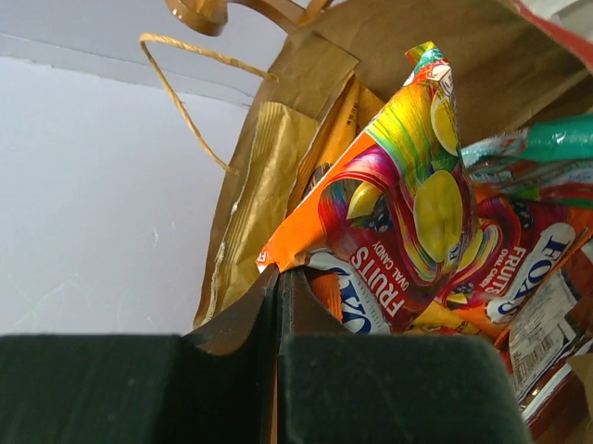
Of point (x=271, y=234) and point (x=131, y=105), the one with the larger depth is point (x=131, y=105).
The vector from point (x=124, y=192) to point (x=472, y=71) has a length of 346 mm.
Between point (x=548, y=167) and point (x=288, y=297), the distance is 202 mm.
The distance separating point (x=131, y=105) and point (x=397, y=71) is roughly 359 mm.
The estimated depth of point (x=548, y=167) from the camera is 220 mm.
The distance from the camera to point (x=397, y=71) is 249 mm.
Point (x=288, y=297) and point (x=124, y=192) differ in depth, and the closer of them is point (x=288, y=297).
